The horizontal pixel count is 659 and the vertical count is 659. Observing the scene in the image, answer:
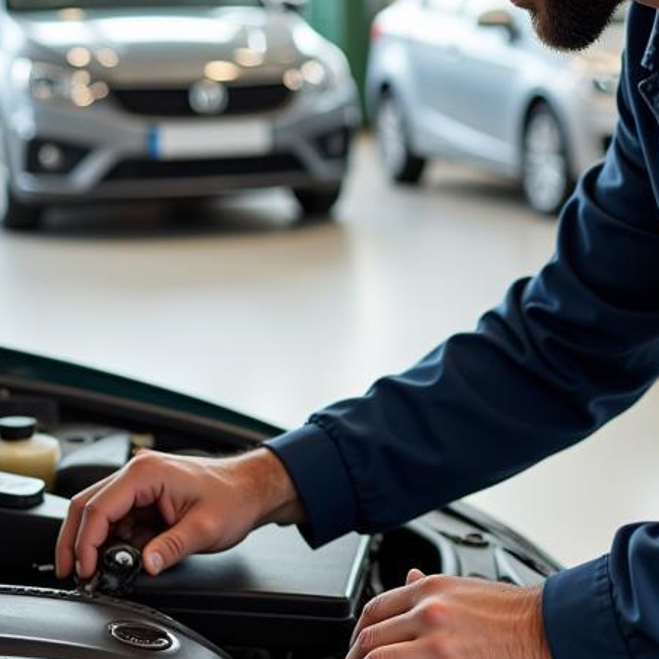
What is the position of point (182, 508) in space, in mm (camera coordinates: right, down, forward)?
(-127, 154, 1538)

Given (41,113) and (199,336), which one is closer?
(199,336)

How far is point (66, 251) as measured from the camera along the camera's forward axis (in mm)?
6748

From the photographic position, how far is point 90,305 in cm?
573

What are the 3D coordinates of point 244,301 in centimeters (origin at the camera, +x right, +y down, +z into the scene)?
(-28, -9, 580)

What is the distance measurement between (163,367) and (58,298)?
3.56ft

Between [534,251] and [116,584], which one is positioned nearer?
[116,584]

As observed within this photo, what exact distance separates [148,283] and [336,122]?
1340mm

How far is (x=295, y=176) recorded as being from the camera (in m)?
7.15

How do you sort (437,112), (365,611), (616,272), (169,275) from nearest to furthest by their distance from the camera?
(365,611) < (616,272) < (169,275) < (437,112)

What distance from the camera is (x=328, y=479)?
1.59 meters

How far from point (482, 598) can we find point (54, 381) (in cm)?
96

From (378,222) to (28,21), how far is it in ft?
5.41

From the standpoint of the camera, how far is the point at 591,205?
167 cm

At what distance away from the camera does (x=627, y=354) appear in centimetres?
167

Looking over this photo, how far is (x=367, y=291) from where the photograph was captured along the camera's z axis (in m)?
5.94

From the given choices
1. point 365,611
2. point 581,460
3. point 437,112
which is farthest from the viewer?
point 437,112

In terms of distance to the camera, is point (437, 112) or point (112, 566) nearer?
point (112, 566)

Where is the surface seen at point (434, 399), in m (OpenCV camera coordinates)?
(0.10, 0.06, 1.63)

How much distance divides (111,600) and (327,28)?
9988 mm

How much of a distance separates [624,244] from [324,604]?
0.44 m

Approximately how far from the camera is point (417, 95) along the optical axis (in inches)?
312

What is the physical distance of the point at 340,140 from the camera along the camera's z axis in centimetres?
714
